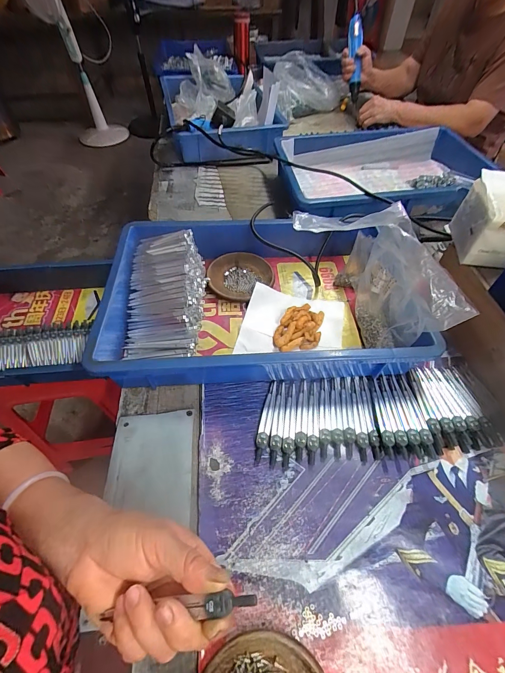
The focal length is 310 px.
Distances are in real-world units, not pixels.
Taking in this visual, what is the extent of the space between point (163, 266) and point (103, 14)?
2.060 m

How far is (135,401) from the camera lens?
40.7 cm

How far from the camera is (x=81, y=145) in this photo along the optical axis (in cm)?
188.1

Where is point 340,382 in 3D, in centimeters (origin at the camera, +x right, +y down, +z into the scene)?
(12.2, 6.3, 42.8)

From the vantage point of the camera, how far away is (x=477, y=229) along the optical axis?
38.8 cm

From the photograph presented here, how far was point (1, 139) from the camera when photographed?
1896 mm

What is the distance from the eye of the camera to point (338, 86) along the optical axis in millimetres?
1021

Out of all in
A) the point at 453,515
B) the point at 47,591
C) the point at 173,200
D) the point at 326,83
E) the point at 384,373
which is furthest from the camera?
the point at 326,83

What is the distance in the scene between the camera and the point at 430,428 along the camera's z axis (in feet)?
1.216

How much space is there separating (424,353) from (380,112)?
2.751ft

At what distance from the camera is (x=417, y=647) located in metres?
0.274

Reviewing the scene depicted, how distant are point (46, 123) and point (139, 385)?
2457 millimetres

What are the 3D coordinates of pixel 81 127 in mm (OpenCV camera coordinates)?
(-1029, -1262, 1854)

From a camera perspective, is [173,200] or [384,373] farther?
[173,200]

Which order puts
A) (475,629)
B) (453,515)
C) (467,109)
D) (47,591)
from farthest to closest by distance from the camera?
(467,109) → (453,515) → (475,629) → (47,591)

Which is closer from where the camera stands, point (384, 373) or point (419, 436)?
point (419, 436)

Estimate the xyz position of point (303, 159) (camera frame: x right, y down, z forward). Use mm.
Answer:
(124, -429, 742)

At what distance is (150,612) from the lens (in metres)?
0.199

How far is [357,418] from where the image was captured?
39.3cm

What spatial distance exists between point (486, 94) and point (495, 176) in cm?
66.3

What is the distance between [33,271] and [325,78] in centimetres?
108.5

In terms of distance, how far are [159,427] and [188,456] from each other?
0.054 meters

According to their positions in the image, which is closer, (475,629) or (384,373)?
(475,629)
